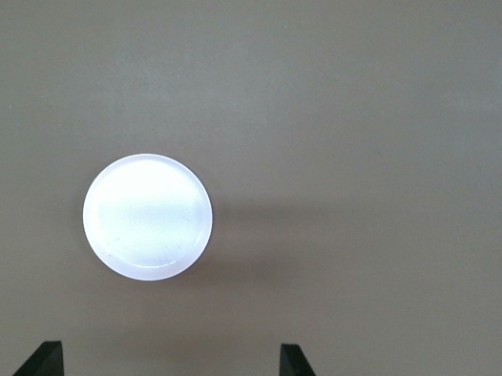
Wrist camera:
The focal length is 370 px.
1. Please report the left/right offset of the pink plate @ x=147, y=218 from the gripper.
61 mm to the left
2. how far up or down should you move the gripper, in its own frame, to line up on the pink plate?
16 mm up
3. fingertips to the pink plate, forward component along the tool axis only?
around 386 mm
